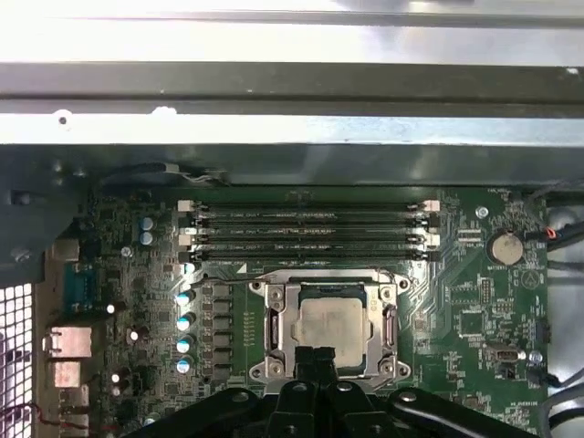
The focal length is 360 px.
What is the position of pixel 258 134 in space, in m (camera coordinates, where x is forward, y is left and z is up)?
(0.082, 0.007, 0.020)

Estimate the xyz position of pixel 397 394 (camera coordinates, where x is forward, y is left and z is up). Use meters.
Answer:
(0.107, -0.032, -0.051)

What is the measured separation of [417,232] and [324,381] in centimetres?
13.2

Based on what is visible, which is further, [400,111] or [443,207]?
[443,207]

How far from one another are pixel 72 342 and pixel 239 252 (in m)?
0.105

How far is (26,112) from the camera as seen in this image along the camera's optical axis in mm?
81

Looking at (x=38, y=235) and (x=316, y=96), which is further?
(x=38, y=235)

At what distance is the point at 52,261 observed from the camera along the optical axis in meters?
0.204

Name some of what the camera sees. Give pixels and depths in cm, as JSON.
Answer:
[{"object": "cpu cover", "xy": [277, 319], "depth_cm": 22.5}]

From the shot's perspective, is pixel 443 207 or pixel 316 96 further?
pixel 443 207

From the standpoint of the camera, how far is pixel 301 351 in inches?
5.89

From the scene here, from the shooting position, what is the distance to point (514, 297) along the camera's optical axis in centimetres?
23.4

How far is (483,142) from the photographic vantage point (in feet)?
0.275

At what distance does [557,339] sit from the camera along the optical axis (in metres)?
0.247

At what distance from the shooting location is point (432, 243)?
0.706 ft

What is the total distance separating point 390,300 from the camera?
0.743ft

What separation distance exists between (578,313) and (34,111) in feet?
1.053

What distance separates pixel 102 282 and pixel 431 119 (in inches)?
8.56
